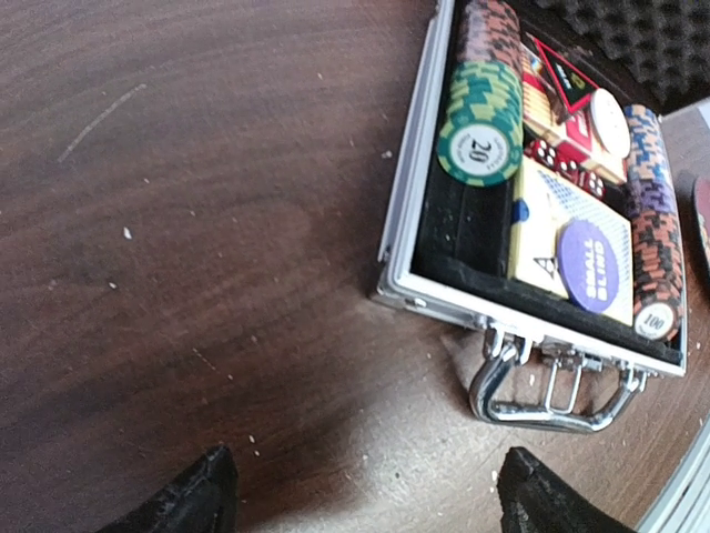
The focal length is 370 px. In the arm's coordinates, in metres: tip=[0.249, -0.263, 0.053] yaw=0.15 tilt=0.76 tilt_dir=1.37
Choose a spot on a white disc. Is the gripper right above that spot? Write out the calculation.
White disc: pixel (607, 116)
Spot straight below the gripper: (332, 445)
Error right in the picture ≈ 0.164 m
Error up in the picture ≈ 0.179 m
Picture right, in the arm's axes = (cos(yaw), sin(yaw)) = (cos(0.15), sin(0.15)) = (0.989, 0.149)
Picture up, in the arm's axes = (-sin(yaw), cos(yaw)) = (-0.149, 0.989)
Move = error right × picture right + error up × picture up = 0.164 × (0.989, 0.149) + 0.179 × (-0.149, 0.989) = (0.136, 0.201) m
Goal = tip + move = (0.249, -0.263) + (0.136, 0.201) = (0.385, -0.062) m
Length of the move = √(0.136² + 0.201²) = 0.243 m
Lined up (within 0.02 m)? 0.243 ≥ 0.02, so no
